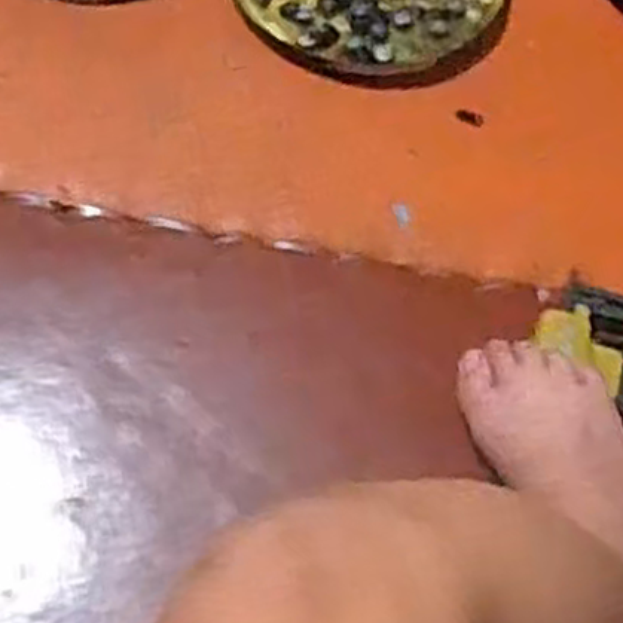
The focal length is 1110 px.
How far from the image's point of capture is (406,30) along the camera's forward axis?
999 millimetres

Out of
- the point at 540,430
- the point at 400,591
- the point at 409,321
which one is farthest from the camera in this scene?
the point at 409,321

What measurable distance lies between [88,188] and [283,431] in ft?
0.865

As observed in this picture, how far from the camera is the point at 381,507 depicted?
42.8 centimetres

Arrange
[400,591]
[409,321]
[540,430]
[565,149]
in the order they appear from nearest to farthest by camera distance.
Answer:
[400,591]
[540,430]
[409,321]
[565,149]

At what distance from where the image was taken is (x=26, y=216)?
879mm

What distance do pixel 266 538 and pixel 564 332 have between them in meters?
0.484

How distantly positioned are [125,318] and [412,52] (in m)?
0.366

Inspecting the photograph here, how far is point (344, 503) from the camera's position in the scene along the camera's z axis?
1.382ft

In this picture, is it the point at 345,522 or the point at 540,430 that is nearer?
the point at 345,522

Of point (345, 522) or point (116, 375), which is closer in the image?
point (345, 522)

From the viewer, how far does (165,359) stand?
0.811 m

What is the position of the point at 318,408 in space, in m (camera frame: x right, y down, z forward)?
(0.005, 0.070, 0.817)

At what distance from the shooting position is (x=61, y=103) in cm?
92.6

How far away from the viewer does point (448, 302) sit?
2.913ft

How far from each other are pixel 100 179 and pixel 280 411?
9.93 inches

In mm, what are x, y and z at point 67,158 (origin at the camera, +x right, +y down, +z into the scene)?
(-202, -127, 904)

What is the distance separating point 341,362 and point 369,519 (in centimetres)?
41.8

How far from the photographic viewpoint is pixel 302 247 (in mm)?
901

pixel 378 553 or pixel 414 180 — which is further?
pixel 414 180

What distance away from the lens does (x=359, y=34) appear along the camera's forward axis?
99.2cm

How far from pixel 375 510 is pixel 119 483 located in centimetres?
38.0

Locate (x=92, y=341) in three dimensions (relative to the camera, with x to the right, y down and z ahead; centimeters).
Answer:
(-16.3, 2.2, 82.0)
